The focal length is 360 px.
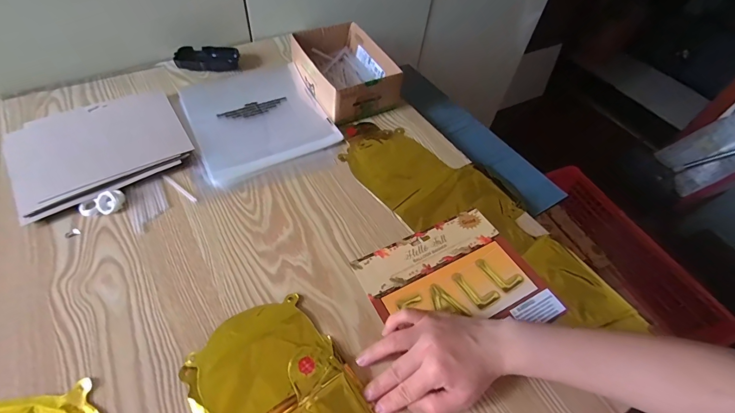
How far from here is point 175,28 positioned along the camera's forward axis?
65.5 centimetres

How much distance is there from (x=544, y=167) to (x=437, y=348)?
2.005m

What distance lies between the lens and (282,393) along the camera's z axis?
0.348 meters

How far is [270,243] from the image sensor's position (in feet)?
1.463

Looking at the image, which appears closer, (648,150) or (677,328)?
(677,328)

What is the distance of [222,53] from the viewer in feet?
2.164

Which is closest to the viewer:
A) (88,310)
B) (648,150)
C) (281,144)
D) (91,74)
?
(88,310)

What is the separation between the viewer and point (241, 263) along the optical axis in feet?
1.404

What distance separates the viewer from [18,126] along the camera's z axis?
516 mm

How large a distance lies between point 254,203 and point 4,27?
47.7 centimetres

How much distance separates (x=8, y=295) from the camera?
37.8 cm

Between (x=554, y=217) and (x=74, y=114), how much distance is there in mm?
1063

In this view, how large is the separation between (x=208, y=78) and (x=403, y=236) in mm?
470

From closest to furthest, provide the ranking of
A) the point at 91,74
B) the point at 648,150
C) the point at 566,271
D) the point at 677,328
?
the point at 566,271 → the point at 91,74 → the point at 677,328 → the point at 648,150

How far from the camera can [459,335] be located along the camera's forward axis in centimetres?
35.4

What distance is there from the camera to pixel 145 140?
521 millimetres

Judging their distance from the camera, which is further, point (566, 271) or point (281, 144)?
point (281, 144)

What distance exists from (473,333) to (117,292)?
1.253 ft

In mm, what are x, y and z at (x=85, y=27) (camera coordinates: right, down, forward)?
(-473, -301, 575)

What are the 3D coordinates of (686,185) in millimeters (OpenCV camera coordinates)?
(1484, -101, 1751)

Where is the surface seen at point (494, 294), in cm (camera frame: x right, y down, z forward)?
(14.6, 10.1, 42.9)

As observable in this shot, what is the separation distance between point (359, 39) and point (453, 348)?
0.546 metres

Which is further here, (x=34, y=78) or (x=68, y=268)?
(x=34, y=78)
